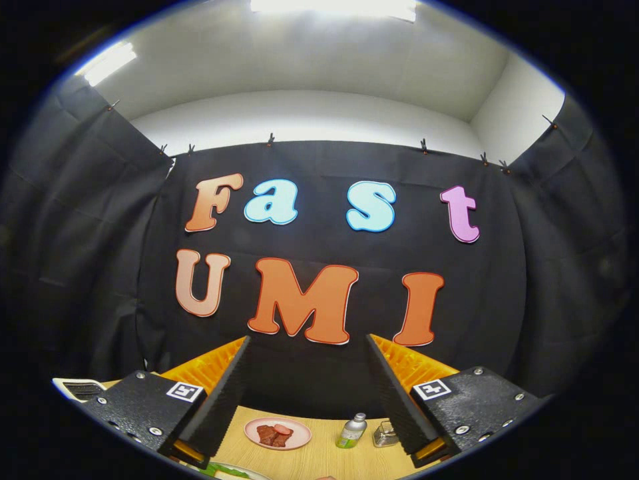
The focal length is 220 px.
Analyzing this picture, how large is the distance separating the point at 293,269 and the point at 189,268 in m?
0.49

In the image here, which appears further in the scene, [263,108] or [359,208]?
[263,108]

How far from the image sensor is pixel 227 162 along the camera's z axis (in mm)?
1066

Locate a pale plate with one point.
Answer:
[254, 477]

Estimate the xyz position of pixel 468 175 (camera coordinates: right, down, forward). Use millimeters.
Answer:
(740, -371, 853)

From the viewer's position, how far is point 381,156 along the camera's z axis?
36.75 inches

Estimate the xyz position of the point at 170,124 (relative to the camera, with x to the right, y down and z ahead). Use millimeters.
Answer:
(-1690, -1564, 1724)

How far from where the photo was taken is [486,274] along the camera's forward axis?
69.9 centimetres

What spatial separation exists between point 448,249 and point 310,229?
0.55 m

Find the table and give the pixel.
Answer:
[319, 453]

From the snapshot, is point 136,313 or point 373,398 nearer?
point 373,398

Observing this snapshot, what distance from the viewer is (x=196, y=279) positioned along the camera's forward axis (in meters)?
0.82

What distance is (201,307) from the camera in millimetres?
778

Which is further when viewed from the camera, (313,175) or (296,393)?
(313,175)

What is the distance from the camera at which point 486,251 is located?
2.385ft

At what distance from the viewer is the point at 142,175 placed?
972 mm

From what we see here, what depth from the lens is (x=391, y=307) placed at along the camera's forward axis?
2.308 feet

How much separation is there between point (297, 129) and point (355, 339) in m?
1.72

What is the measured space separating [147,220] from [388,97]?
2458 millimetres
